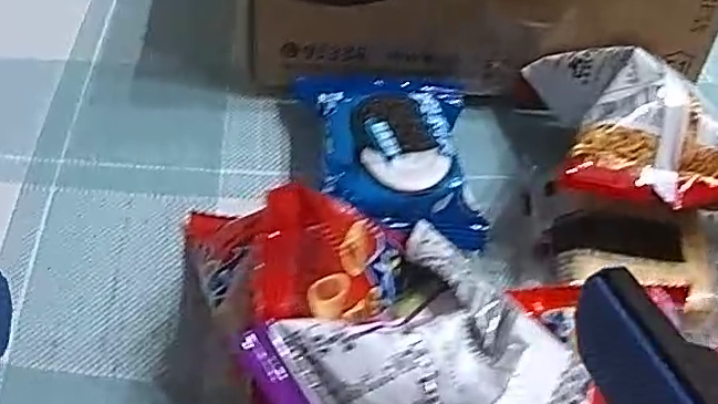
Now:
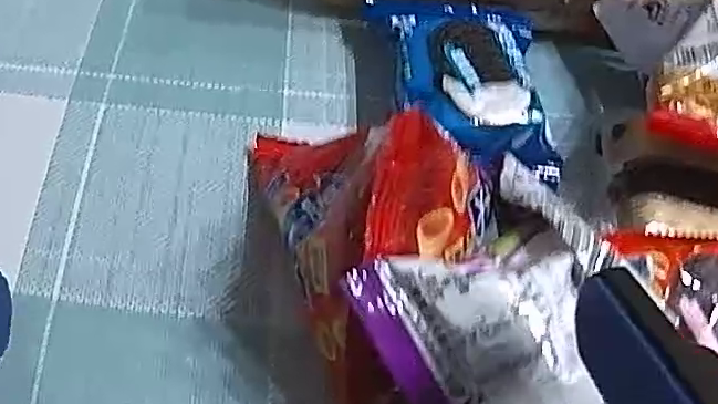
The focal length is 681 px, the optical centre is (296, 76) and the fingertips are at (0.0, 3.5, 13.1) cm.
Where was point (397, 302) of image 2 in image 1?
[287, 361]
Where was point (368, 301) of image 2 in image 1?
[262, 360]
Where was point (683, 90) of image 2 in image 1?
[599, 144]
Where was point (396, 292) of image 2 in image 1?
[285, 351]
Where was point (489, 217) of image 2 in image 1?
[398, 279]
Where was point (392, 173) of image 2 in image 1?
[276, 242]
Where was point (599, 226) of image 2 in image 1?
[518, 283]
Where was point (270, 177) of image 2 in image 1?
[200, 250]
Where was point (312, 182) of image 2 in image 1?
[232, 253]
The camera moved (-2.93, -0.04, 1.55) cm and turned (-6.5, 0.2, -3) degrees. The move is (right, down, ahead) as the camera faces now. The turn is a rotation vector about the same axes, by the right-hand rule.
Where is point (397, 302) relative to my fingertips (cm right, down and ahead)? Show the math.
Same point in image 1: (287, 361)
Lens distortion: large, but it has little effect on this depth
With the camera's turn undone = (287, 361) rotated by (6.5, -0.2, 3) degrees = (273, 273)
Parallax in x = 273 - 397 = -124 px
Pixels from centre = 273 - 296 = -23 px
Depth = (focal length · move right - pixels from centre · move ahead) / parallax = (681 · (-2.93) - (-23) · 1.55) / (-124) = (-1995.33 - (-35.65)) / (-124) = -1959.68 / (-124) = 15.8 cm
Right of the camera ≈ 2.5 cm
Down from the camera ≈ 5.5 cm
Offset = (right, down, depth) - fingertips = (2.5, 5.5, 15.8) - (0.0, 3.5, 13.1) = (2.5, 2.0, 2.7) cm
Would the fingertips close on that exact spot? no
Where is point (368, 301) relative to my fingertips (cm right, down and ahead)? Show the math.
Same point in image 1: (262, 360)
Lens distortion: large, but it has little effect on this depth
With the camera's turn undone = (262, 360) rotated by (6.5, -0.2, 3) degrees = (249, 271)
Parallax in x = 249 - 368 = -119 px
Pixels from centre = 249 - 296 = -47 px
Depth = (focal length · move right - pixels from centre · move ahead) / parallax = (681 · (-2.93) - (-47) · 1.55) / (-119) = (-1995.33 - (-72.85)) / (-119) = -1922.48 / (-119) = 16.2 cm
Right of the camera ≈ 1.8 cm
Down from the camera ≈ 5.6 cm
Offset = (right, down, depth) - fingertips = (1.8, 5.6, 16.2) - (0.0, 3.5, 13.1) = (1.8, 2.1, 3.1) cm
Would the fingertips close on that exact spot? no
